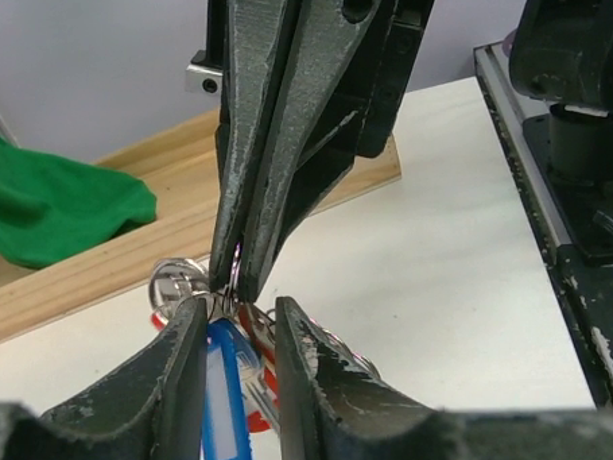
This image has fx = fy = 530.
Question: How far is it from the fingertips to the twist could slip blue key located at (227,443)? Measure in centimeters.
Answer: 3.6 cm

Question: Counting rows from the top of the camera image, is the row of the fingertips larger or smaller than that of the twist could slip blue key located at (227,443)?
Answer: smaller

